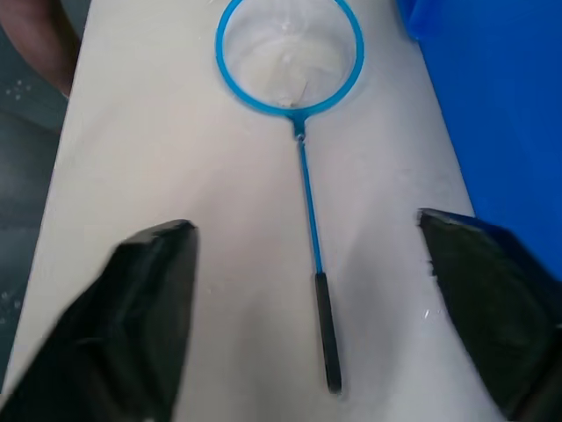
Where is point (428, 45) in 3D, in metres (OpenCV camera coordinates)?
(0.071, -0.078, 0.163)

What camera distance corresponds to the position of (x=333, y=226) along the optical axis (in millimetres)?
149

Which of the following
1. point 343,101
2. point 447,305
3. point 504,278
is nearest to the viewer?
point 504,278

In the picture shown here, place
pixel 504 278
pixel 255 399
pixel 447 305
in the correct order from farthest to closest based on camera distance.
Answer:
pixel 255 399, pixel 447 305, pixel 504 278

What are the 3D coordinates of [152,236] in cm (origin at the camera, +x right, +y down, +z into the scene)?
(-2.9, 0.6, 7.8)

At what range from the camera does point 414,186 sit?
155 millimetres

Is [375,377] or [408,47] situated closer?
[375,377]

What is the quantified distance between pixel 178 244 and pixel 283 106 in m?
0.109

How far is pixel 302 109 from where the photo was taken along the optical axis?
16.6cm

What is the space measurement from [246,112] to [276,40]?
4.3 centimetres

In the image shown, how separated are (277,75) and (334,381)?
5.63 inches

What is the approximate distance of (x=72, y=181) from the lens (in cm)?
16.4

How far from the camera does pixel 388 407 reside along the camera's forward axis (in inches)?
4.89

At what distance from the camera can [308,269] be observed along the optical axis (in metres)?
0.143

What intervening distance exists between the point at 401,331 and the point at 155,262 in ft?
0.334

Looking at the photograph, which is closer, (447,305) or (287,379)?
(447,305)

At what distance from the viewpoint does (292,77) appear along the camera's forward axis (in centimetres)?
17.5

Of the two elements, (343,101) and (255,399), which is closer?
(255,399)

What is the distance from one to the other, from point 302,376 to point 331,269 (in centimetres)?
4.3

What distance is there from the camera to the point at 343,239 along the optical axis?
147mm

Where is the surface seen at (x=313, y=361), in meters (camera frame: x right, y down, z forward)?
(0.013, 0.059, 0.132)

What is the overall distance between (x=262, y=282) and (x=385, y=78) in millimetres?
121

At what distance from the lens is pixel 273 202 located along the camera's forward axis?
0.155 m
